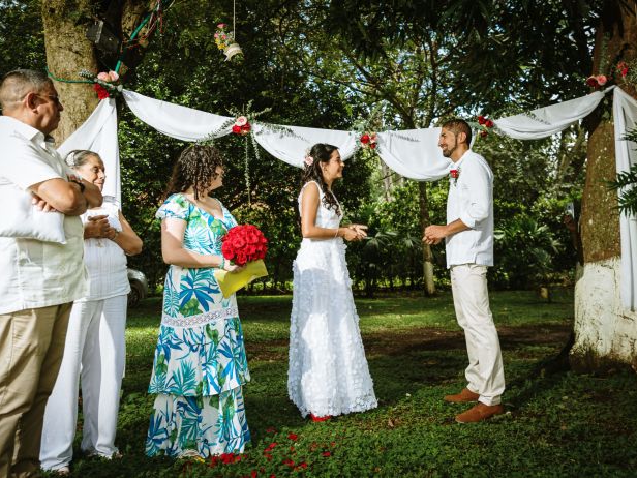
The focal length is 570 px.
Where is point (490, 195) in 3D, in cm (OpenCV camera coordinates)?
(138, -35, 452)

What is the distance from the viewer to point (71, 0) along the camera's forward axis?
16.1 feet

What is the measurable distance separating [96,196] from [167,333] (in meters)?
1.12

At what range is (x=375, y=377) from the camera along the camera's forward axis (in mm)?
6083

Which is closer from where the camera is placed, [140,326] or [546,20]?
[546,20]

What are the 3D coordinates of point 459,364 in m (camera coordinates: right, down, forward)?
(1.64, 1.46, 6.58)

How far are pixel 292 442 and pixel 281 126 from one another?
10.2 ft

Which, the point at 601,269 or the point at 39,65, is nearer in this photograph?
the point at 601,269

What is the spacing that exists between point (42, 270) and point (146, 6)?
3.73 metres

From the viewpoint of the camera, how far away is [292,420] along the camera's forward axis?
4.54m

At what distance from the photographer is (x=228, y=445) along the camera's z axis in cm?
371

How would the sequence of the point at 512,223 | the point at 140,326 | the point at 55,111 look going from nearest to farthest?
the point at 55,111, the point at 140,326, the point at 512,223

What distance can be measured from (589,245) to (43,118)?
16.0ft

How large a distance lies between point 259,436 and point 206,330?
100 cm

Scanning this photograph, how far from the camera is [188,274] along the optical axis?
12.0 feet

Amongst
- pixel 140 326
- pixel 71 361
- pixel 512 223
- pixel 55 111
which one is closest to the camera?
pixel 55 111

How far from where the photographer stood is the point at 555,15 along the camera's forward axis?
6074mm

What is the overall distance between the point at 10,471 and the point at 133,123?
9780mm

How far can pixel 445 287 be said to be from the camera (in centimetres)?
1890

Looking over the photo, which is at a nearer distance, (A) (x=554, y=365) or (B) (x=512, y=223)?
(A) (x=554, y=365)

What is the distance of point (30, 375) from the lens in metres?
2.63

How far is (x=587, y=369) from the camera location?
5435 mm

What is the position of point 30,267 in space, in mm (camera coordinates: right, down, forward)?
(-1303, 129, 2632)
